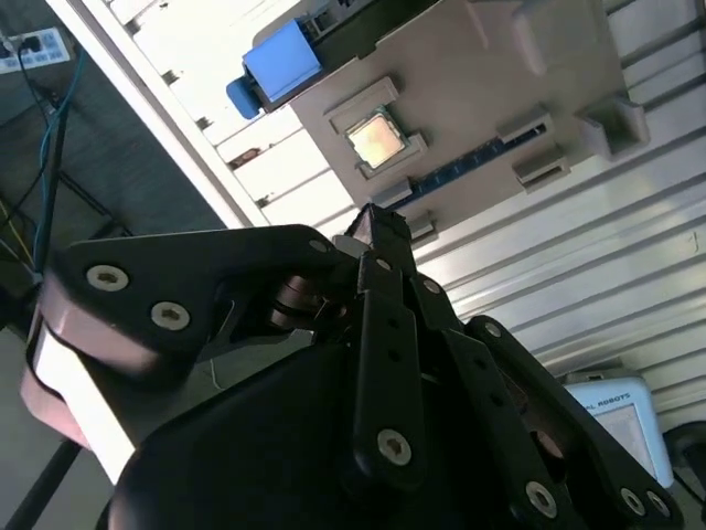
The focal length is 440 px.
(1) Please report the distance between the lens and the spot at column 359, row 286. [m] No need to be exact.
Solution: 0.11 m
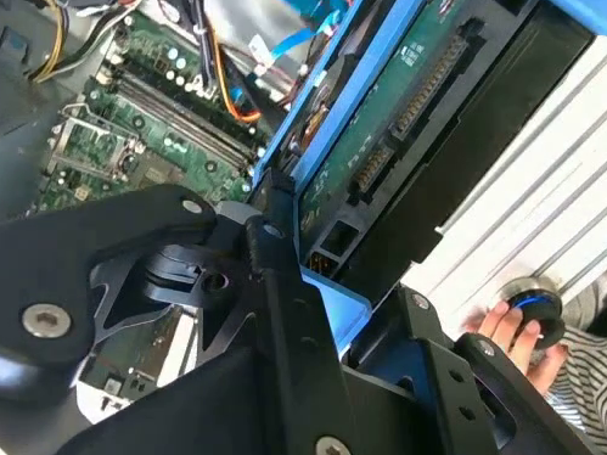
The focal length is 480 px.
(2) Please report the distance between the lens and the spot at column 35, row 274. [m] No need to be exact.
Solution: 0.07 m
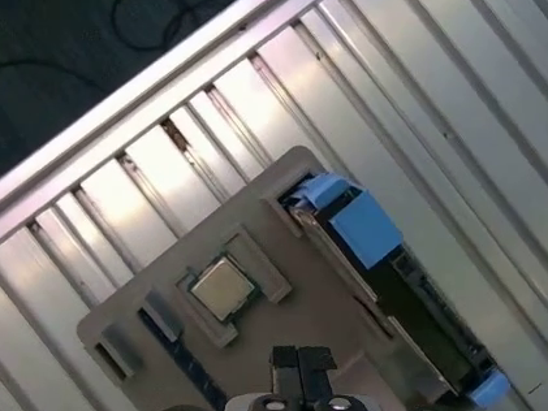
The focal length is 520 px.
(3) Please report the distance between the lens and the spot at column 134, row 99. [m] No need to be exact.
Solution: 0.37 m
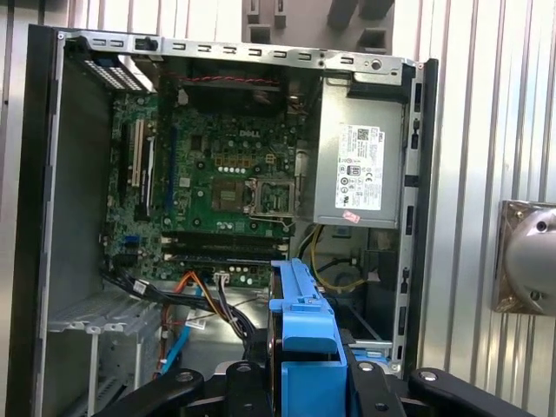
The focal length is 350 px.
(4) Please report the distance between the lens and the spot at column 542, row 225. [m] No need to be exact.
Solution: 0.45 m
